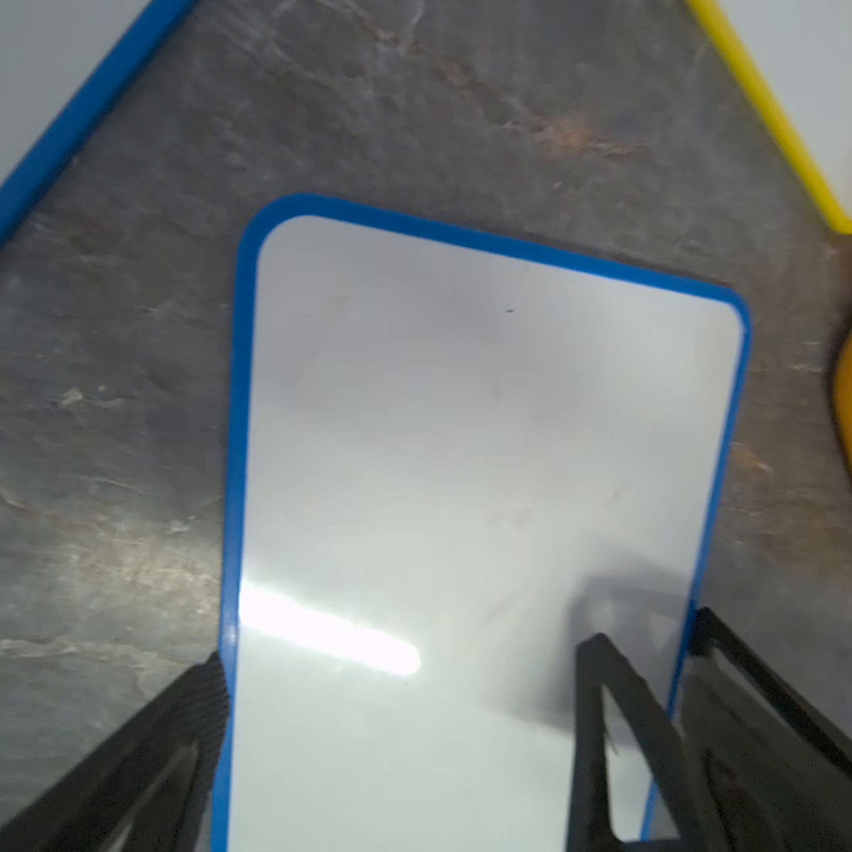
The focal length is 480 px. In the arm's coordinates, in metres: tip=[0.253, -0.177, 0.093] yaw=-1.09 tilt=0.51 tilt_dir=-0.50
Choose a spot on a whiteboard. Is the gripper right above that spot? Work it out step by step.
Whiteboard: at (486, 392)
Spot straight below the gripper: (343, 537)
Offset right in the picture ≈ 0.054 m
Offset up in the picture ≈ 0.044 m
Picture right, in the arm's axes = (cos(yaw), sin(yaw)) = (cos(-1.09), sin(-1.09)) = (0.462, -0.887)
Picture up, in the arm's axes = (-sin(yaw), cos(yaw)) = (0.887, 0.462)
Move = offset right * picture right + offset up * picture up = 0.054 * (0.462, -0.887) + 0.044 * (0.887, 0.462) = (0.064, -0.028) m
New position = tip + move = (0.253, -0.177) + (0.064, -0.028) = (0.317, -0.205) m
Length of the move = sqrt(0.064^2 + (-0.028)^2) = 0.070 m
Lined up (within 0.02 m)? 0.070 >= 0.02, so no
